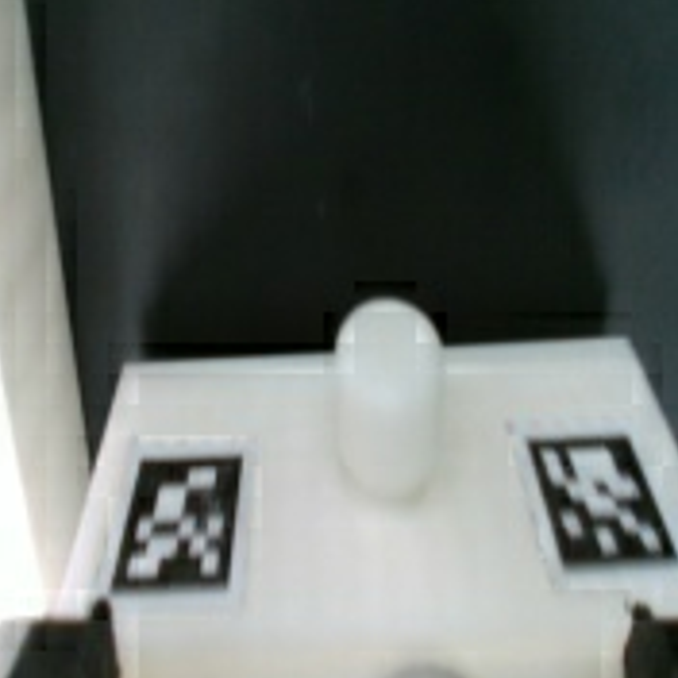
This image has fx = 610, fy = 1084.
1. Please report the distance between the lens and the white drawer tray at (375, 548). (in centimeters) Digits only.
9.4
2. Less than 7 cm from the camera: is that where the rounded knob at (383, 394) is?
No
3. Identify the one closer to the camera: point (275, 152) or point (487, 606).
point (487, 606)
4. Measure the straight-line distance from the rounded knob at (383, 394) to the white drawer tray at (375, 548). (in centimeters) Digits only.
1.4
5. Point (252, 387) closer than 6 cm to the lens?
No
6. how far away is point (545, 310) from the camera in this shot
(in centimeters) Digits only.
13.6
